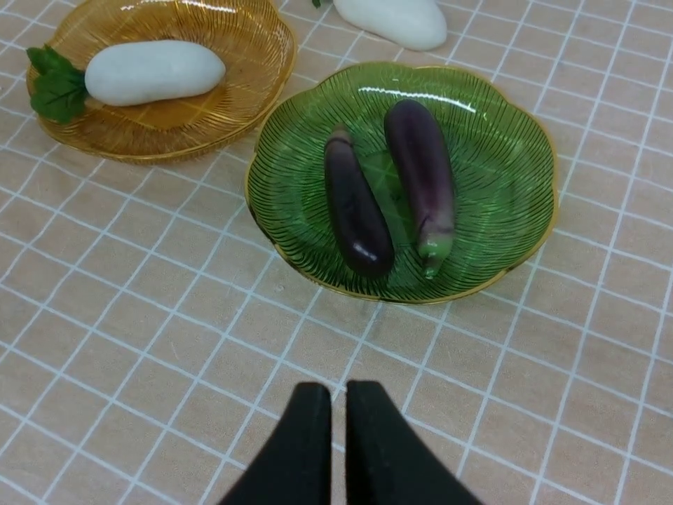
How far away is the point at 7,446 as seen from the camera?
0.439m

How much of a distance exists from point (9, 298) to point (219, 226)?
17.7cm

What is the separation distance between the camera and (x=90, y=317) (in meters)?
0.493

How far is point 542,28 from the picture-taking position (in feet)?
2.170

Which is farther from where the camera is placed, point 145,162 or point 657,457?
point 145,162

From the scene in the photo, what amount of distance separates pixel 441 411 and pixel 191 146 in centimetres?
32.3

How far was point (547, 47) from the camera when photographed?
0.646 meters

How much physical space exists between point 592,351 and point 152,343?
0.325 m

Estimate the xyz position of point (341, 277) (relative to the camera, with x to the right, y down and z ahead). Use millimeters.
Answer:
(4, 20, 498)

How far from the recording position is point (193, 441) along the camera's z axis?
17.25 inches

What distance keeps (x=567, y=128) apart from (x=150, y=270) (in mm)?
389

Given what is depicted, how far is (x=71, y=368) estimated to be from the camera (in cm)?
47.0

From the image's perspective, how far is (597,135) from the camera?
58.1 cm

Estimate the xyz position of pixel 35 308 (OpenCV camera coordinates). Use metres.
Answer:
(-0.239, 0.044, 0.499)

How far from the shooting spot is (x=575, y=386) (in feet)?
1.490

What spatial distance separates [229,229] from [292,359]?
5.16 inches

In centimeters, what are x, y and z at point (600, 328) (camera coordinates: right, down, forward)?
(19.5, 5.6, 47.7)

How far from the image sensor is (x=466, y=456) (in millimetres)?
429

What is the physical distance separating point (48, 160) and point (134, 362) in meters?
0.230

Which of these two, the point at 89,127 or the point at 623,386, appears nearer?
the point at 623,386

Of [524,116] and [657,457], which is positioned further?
[524,116]
